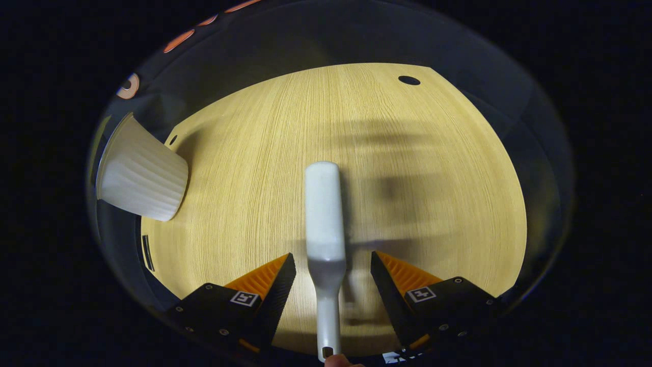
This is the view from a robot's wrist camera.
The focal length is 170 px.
Not the pixel distance, the real one: how far is the spot at pixel (443, 166) from the spot at pixel (402, 272)? Reply in plain English.
The distance is about 7.5in.
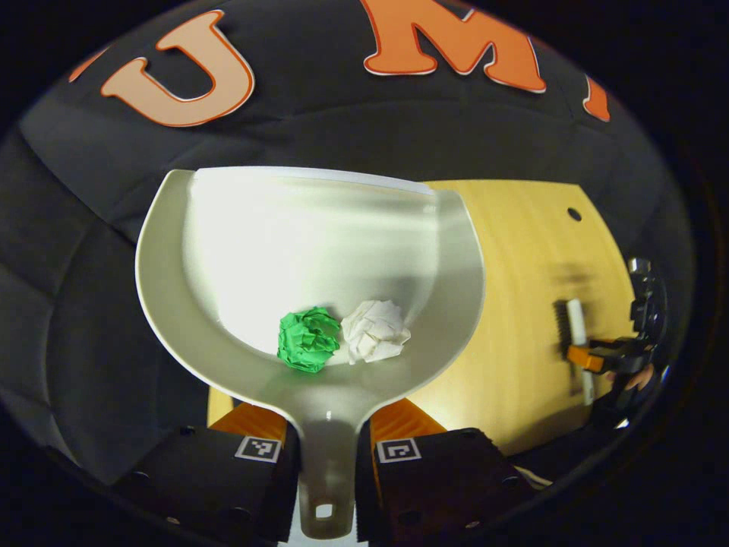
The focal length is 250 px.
Not the pixel distance, the real one: how far is the spot at pixel (266, 292) from the dustpan at (310, 265)? Reply in plain English.
The distance is about 1.4in.
